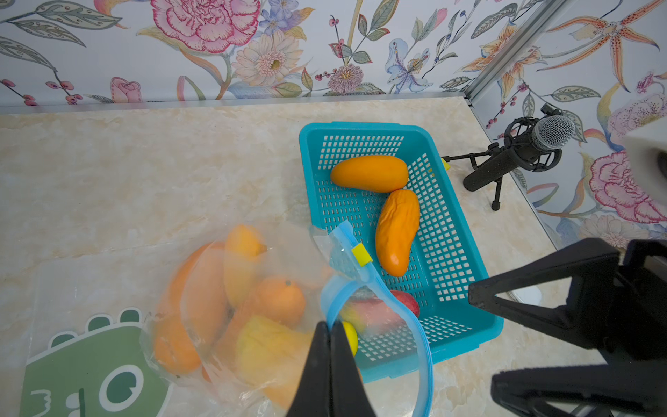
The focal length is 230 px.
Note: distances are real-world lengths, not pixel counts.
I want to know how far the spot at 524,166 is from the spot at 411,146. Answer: 18.9 cm
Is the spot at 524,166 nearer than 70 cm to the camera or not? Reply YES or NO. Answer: YES
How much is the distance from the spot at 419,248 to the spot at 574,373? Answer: 34.6 cm
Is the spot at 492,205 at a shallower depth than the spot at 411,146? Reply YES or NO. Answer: NO
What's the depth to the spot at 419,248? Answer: 45.6 cm
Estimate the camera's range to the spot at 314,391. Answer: 6.4 cm
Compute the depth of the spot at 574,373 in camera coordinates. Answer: 11.4 cm
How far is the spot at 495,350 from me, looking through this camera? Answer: 44.3 cm
